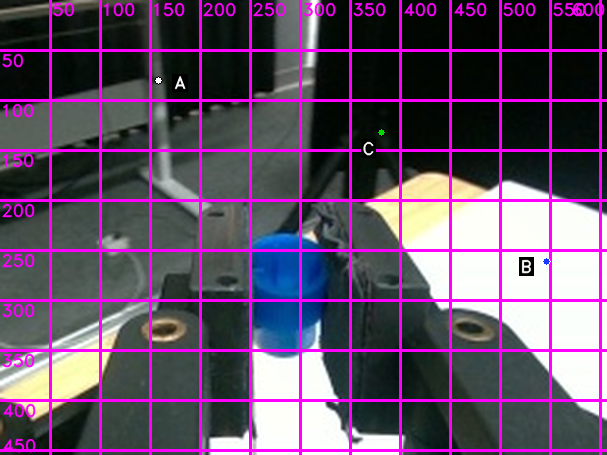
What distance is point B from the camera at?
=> 0.5 meters
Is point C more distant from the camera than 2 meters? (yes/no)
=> no
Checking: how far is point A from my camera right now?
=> 1.7 meters
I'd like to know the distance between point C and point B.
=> 1.1 meters
